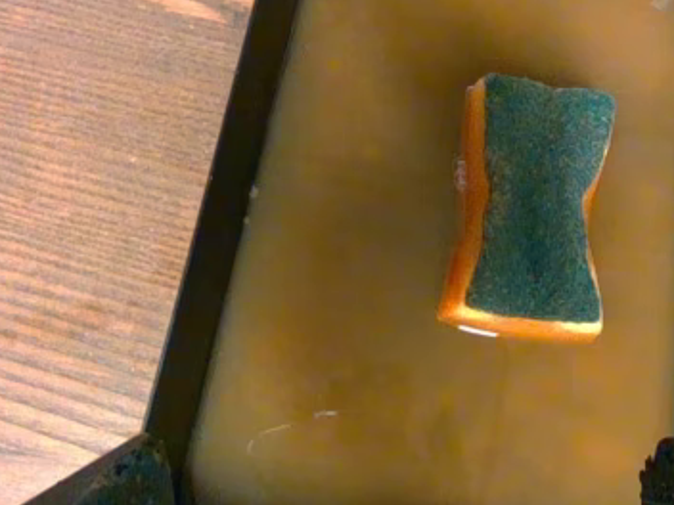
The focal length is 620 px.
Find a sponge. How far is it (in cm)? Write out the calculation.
Pixel: (521, 293)
Edges: (517, 335), (549, 87)
Size in pixels = √((549 - 517)² + (335 - 87)²) = 250 px
Real size ≈ 9.0 cm
Depth = focal length · real size / size in pixels = 620 · 9.0 / 250 = 22.3 cm
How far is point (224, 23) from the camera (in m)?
0.256
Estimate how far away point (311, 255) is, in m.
0.235
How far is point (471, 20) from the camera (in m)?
0.261
